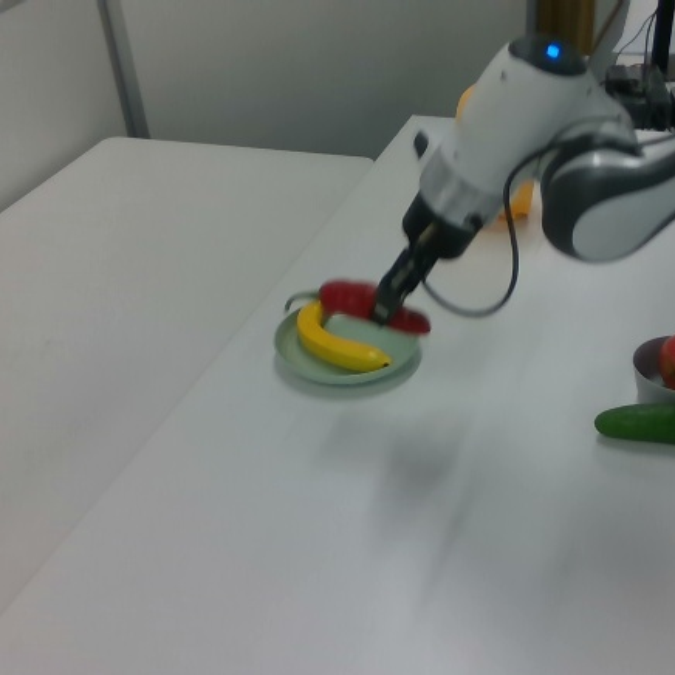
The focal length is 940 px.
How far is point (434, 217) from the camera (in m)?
0.937
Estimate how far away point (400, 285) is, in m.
0.966
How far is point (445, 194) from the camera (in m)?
0.907
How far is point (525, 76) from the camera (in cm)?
81.5
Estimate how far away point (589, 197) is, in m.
0.808
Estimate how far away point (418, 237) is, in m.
0.956
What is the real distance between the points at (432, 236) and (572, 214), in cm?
16.9
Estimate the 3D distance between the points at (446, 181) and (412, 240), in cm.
8.3
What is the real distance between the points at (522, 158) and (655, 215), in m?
0.132
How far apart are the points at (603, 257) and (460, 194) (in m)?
0.150
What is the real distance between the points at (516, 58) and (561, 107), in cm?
5.9
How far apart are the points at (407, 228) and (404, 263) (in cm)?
3.7
